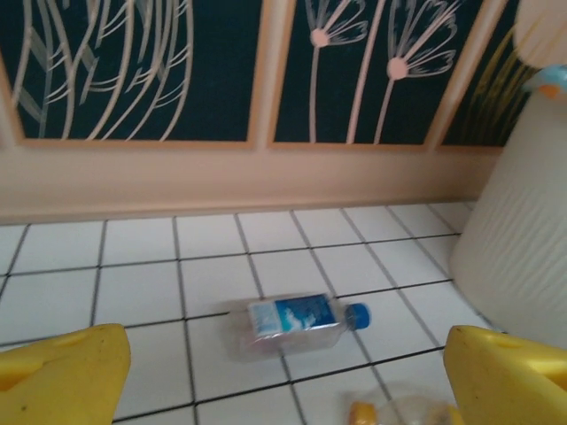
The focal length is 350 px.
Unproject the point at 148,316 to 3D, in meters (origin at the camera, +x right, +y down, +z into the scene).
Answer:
(-0.156, 0.119, 0.407)

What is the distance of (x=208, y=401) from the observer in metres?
0.342

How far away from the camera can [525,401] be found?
0.064 m

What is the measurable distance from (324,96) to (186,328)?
39.7 centimetres

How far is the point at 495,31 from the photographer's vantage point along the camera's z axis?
1.892ft

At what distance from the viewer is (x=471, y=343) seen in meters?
0.081

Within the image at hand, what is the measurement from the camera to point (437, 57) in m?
0.575

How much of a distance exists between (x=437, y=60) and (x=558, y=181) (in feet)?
1.001

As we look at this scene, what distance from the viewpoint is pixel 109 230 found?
1.678ft

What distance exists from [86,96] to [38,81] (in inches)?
2.10

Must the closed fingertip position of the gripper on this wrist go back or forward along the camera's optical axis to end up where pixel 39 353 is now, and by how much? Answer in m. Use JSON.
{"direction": "back", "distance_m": 0.020}

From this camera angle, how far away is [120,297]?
42.1 cm

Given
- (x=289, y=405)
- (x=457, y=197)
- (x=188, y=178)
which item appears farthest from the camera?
(x=457, y=197)

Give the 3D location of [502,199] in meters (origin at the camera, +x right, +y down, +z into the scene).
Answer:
(0.282, -0.019, 0.443)

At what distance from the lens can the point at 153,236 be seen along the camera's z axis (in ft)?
1.693

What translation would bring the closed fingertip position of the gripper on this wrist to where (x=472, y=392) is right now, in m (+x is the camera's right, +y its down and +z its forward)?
(0.043, 0.008, -0.012)

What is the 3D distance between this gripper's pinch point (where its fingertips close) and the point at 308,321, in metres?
0.291

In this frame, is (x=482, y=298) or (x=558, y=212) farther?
(x=482, y=298)

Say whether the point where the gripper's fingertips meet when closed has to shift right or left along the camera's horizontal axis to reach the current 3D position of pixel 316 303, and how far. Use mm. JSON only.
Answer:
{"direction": "right", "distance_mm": 37}

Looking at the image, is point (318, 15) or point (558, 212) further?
point (318, 15)

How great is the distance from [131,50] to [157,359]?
0.374 meters

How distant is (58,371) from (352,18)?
21.63 inches

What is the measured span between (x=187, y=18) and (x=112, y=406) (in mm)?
465

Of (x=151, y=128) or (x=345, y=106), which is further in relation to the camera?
(x=345, y=106)

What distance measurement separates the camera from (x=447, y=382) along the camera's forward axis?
1.310ft

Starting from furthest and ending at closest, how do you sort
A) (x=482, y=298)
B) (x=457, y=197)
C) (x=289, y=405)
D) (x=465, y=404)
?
(x=457, y=197) > (x=482, y=298) > (x=289, y=405) > (x=465, y=404)

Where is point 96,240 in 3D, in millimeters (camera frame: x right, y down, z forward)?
(-262, 36, 491)
